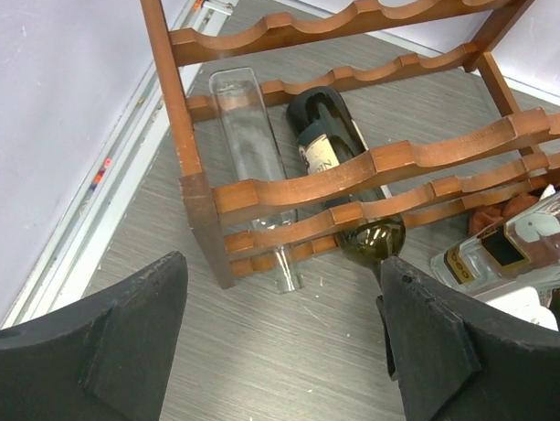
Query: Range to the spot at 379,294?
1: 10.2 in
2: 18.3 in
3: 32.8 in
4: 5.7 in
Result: 2
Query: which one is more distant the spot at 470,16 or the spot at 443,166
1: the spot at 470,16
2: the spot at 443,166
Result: 1
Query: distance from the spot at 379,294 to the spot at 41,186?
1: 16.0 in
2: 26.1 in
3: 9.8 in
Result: 1
